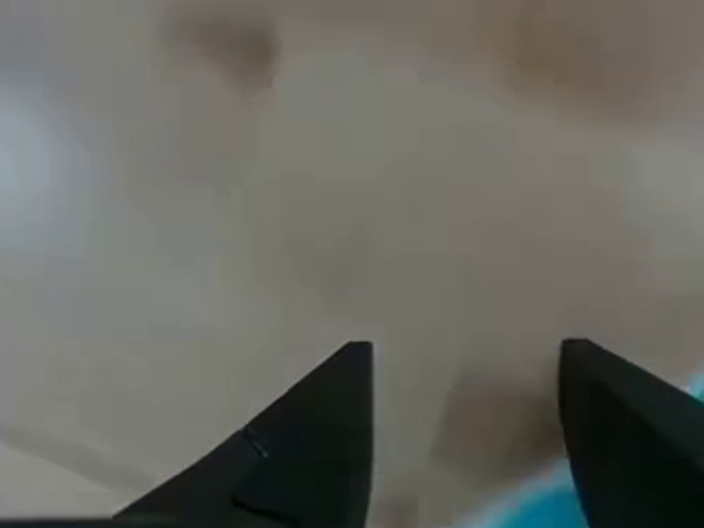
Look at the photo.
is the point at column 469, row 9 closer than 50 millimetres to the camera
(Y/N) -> N
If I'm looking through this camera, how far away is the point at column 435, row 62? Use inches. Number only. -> 4.4
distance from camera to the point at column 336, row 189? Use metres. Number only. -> 0.118
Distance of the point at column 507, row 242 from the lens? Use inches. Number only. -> 4.4
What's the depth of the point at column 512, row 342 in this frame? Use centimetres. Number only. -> 11.4
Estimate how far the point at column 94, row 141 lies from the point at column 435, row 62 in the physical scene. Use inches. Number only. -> 2.5
